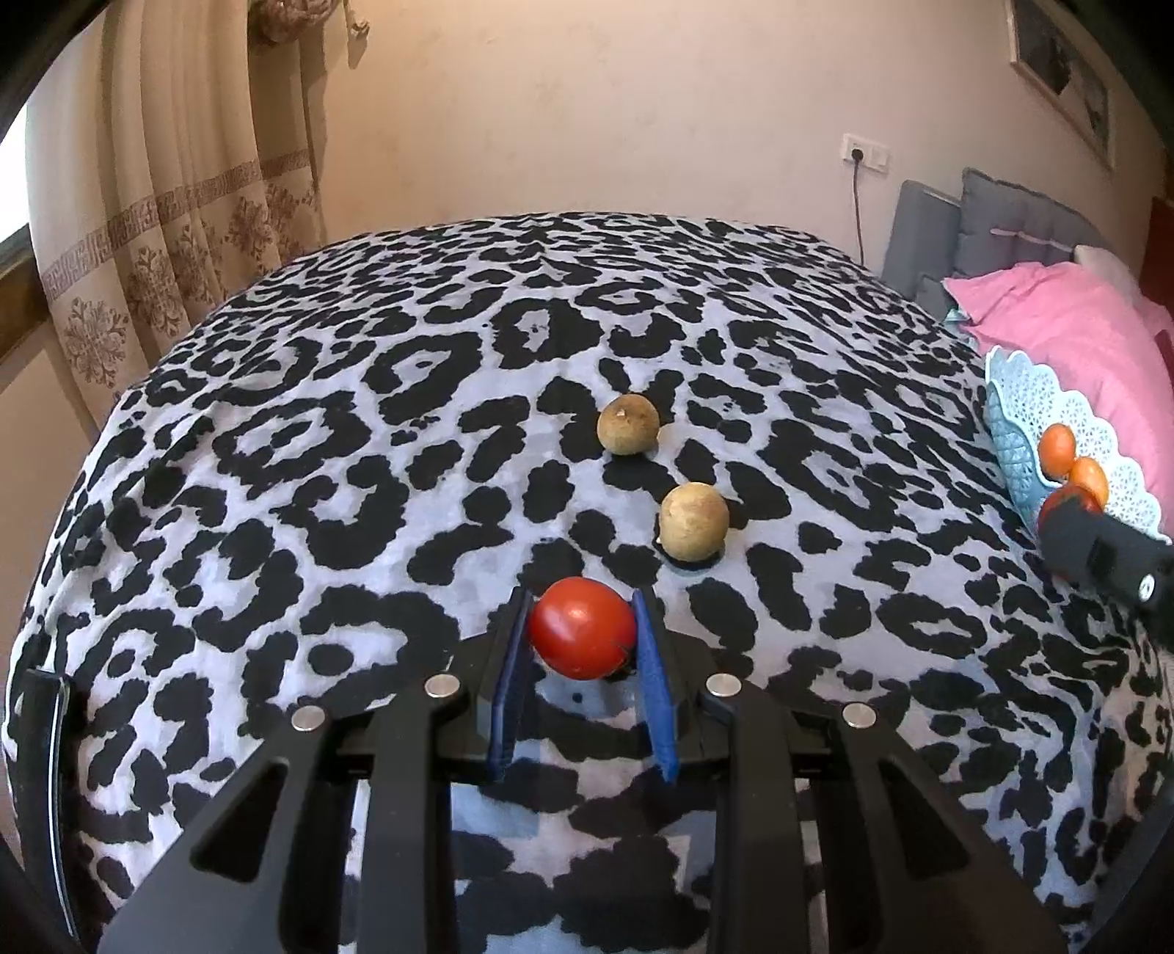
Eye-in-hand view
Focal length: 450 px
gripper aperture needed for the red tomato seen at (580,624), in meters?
Width-wise, the red tomato seen at (580,624) comes in at 0.03 meters.
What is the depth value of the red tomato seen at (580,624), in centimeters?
The camera is separated from the red tomato seen at (580,624) by 11 centimeters.
